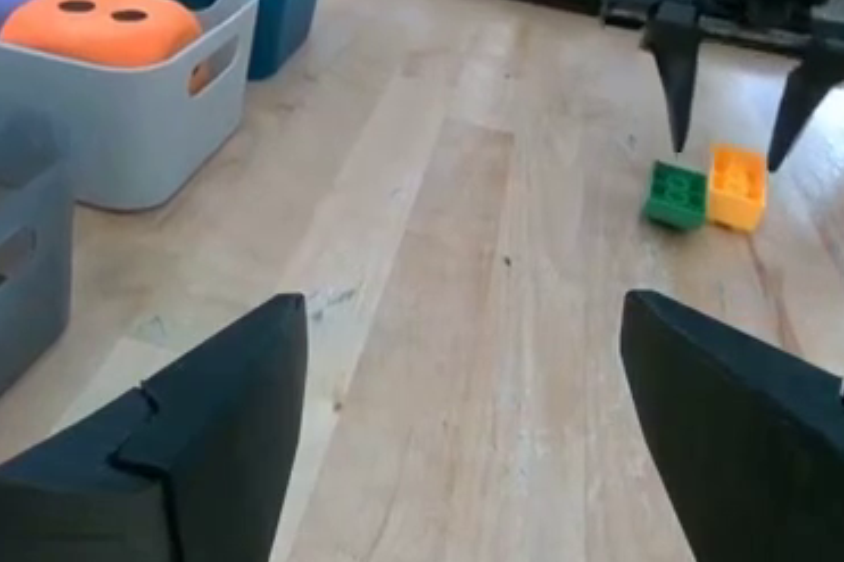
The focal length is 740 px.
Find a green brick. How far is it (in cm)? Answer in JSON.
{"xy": [676, 183], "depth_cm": 42.6}
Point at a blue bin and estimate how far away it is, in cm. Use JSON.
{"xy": [287, 5], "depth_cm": 49.3}
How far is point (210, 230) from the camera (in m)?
0.37
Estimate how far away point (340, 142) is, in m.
0.46
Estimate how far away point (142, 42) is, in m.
0.34
